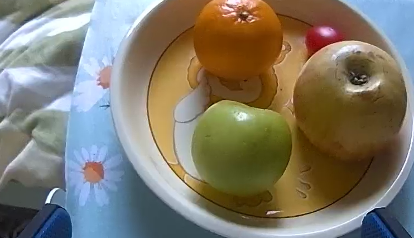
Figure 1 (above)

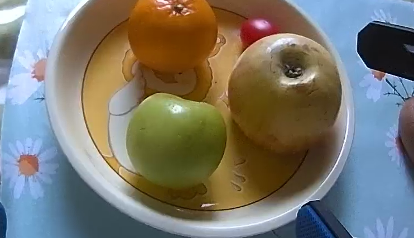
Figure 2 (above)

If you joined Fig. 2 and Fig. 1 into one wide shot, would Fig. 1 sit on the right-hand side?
No

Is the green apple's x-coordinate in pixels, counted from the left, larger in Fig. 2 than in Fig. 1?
No

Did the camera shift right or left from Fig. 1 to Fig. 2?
Right

